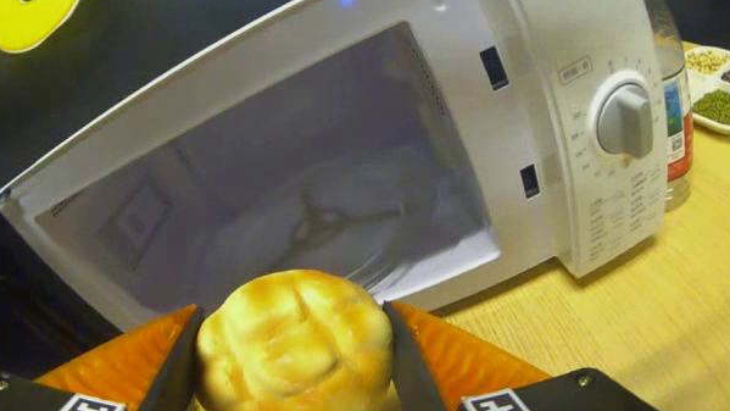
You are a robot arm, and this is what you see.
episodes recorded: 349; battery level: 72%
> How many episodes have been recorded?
349 episodes
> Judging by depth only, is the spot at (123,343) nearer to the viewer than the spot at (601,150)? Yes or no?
yes
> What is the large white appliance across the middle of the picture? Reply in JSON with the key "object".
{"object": "microwave oven"}
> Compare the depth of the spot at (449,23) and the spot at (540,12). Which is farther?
The spot at (449,23), by depth.
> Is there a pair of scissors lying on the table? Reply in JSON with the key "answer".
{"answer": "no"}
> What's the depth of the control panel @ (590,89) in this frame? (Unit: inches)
It's roughly 5.8 inches from the lens.
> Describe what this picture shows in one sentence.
A gripper with orange pads holds a golden-brown bun in front of an open white microwave on a wooden table, with a bottle and a dish of small beans or grains off to the right.
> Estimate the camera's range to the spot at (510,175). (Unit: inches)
I'd say 7.9 inches.
